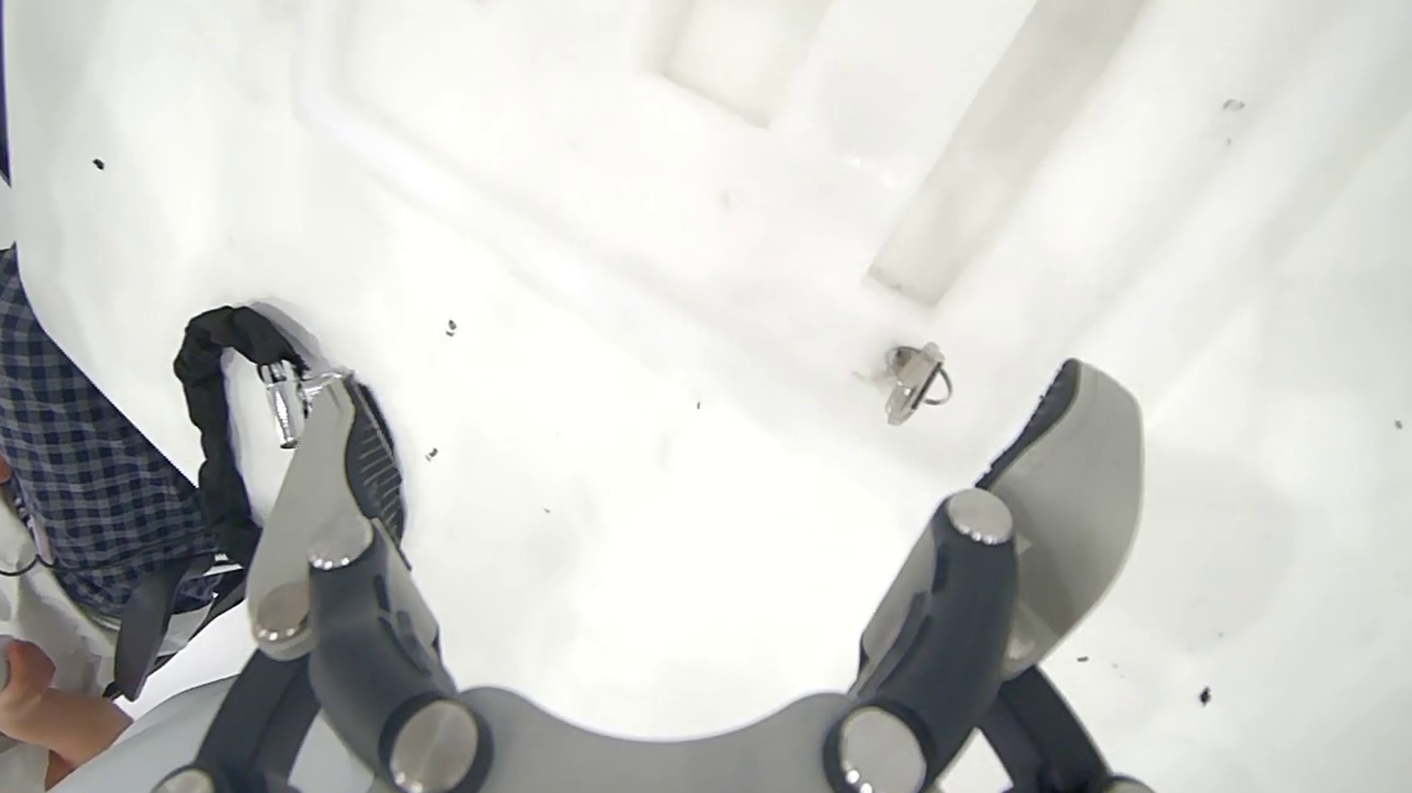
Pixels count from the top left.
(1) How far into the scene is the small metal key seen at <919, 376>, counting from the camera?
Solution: 173 mm
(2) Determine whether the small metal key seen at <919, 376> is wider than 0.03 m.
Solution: no
